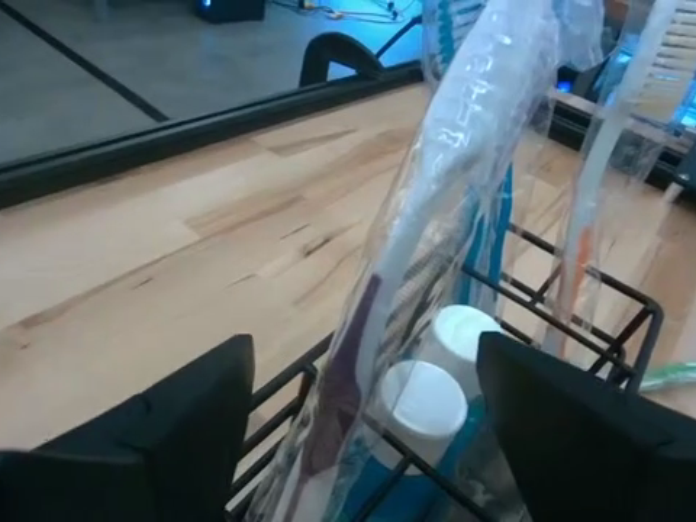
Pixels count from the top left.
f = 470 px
the toothbrush seen at (682, 22) left-right offset from the jaws - Right: 0.082 metres.
fingers to the toothbrush seen at (682, 22) forward along the tool axis - 0.039 metres.
